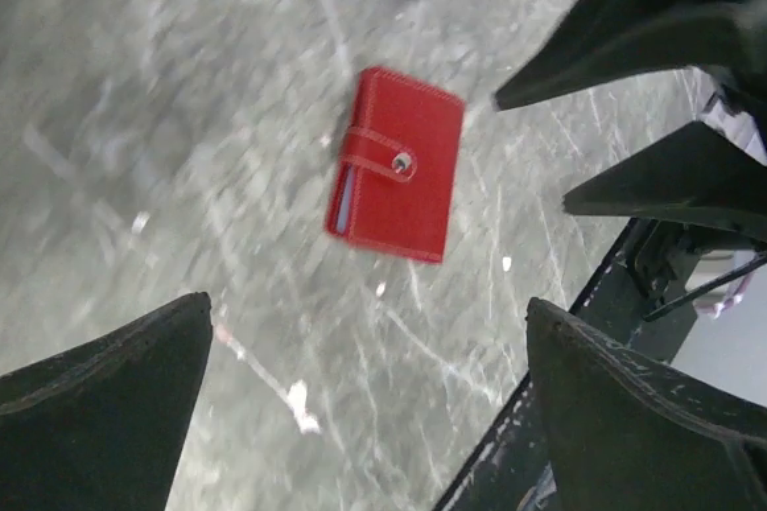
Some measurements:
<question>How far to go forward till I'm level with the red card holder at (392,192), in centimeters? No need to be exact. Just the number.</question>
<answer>15</answer>
